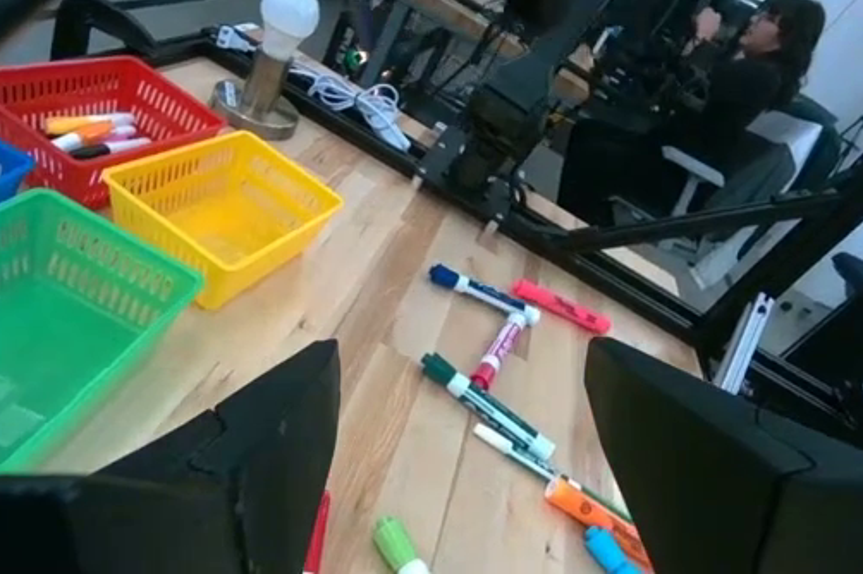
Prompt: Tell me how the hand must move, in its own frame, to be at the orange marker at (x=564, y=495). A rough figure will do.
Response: right 9 centimeters; down 23 centimeters; forward 22 centimeters

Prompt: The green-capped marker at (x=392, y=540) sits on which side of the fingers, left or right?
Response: left

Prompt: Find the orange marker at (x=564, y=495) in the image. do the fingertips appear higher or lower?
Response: higher

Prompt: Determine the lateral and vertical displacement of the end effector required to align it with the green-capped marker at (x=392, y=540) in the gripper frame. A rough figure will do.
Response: left 2 centimeters; down 19 centimeters

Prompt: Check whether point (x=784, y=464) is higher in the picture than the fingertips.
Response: no

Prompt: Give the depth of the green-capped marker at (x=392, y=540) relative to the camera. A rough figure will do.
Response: approx. 31 centimeters

